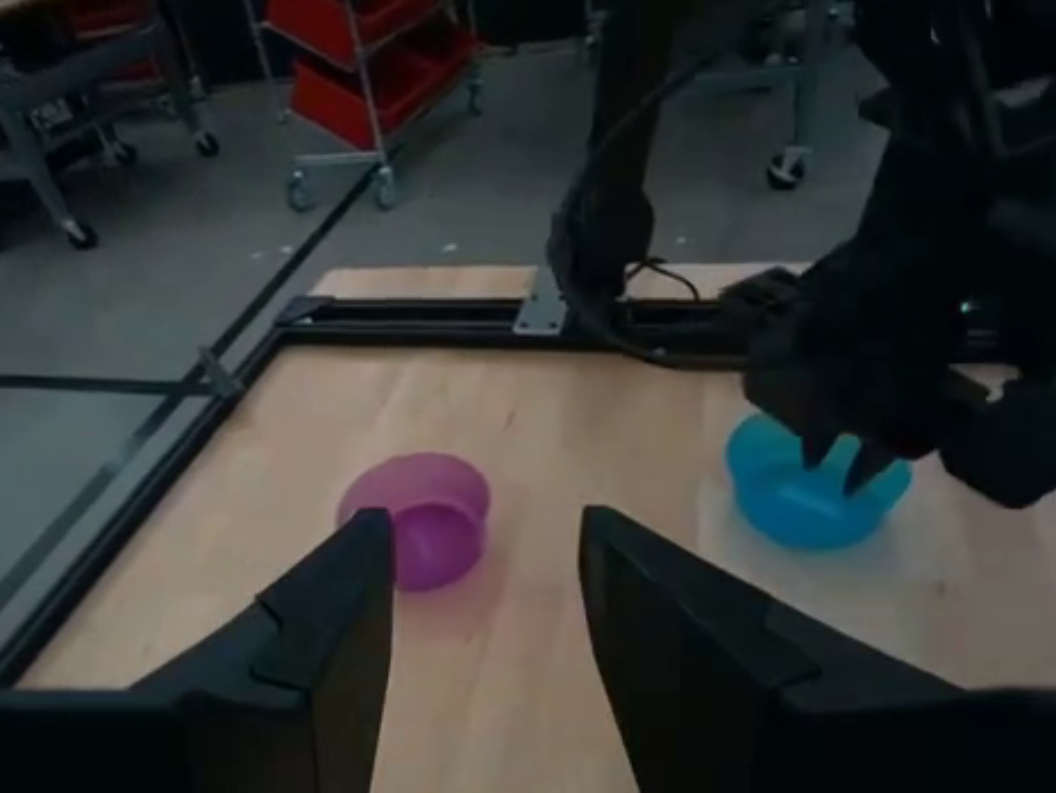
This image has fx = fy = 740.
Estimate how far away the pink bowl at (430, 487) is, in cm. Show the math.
True size ≈ 10.9 cm
Edges: (380, 466), (471, 564)
Apparent size = √((471 − 380)² + (564 − 466)²) = 134 px
Distance from the camera = focal length × true size ÷ apparent size = 740 × 10.9 ÷ 134 = 60.2 cm
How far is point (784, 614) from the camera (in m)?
0.07
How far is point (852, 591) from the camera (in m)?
0.48
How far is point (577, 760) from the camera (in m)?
0.43
